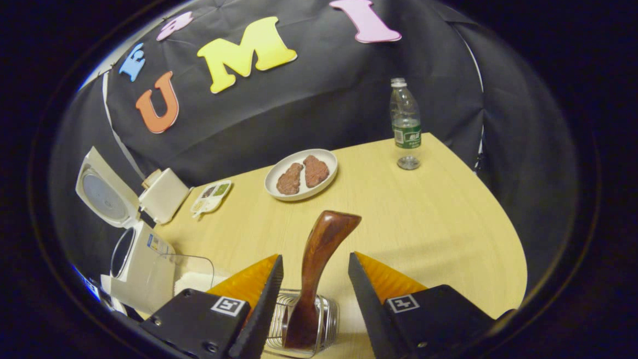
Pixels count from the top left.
Give me the depth of point [299, 195]. The distance between the lens and point [299, 195] is 0.380 m.
Of the two, point [334, 245] and point [293, 121], which is closest to the camera? Of point [334, 245] and point [293, 121], the lower depth value goes to point [334, 245].
So how far away from us is point [455, 251] in this picture? The distance from the camera to point [455, 251] is 0.180 m.
Please tell me the depth of point [246, 194] as seen from the camera. The estimated depth of point [246, 194] from the camera is 0.496 m.
Is it the case that point [230, 240] lies farther from the camera than point [442, 190]? Yes
